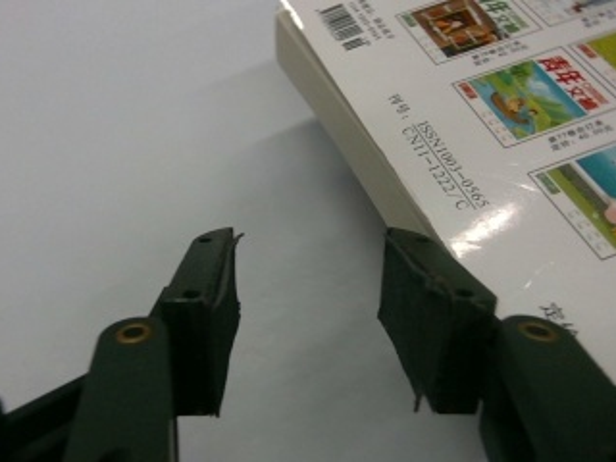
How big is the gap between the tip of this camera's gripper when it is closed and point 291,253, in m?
0.053

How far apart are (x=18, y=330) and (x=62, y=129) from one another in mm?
103

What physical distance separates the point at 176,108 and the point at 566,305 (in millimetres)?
182

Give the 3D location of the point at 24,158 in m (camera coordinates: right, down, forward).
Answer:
(-0.137, -0.035, 0.190)

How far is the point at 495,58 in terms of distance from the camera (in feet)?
0.544

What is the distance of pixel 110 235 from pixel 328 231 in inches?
3.58

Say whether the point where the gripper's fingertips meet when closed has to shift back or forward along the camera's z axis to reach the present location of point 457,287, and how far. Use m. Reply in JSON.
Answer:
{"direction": "back", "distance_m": 0.037}

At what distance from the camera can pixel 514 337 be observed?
0.227 ft

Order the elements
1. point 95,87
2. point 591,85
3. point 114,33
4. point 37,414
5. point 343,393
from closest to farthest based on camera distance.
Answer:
point 37,414, point 343,393, point 591,85, point 95,87, point 114,33

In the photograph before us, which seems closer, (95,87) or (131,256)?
(131,256)

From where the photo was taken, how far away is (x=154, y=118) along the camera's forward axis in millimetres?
203

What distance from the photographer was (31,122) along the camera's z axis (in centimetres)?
20.3

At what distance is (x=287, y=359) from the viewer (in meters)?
0.144

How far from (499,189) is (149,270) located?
0.426ft

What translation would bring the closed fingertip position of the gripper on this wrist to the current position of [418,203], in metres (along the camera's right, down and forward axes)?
(0.030, -0.015, 0.011)

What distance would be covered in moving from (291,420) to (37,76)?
22.4 centimetres

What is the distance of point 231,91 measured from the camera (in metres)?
0.211

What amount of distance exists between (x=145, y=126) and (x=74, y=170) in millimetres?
40

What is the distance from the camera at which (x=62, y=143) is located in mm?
195

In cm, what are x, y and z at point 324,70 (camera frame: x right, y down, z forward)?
(0.6, -6.3, 16.3)

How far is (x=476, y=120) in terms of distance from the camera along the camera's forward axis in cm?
15.3

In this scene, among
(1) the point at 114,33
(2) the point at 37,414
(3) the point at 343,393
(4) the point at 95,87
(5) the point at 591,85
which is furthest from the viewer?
(1) the point at 114,33

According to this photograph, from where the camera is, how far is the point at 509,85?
0.526 ft

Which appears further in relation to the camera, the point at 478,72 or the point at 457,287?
the point at 478,72

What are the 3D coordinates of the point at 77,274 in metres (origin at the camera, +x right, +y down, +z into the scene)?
(-0.092, 0.017, 0.160)

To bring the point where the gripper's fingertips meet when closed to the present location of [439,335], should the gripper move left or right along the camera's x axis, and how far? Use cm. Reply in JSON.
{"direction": "right", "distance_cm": 2.1}

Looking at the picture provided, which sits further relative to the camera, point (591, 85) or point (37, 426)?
point (591, 85)
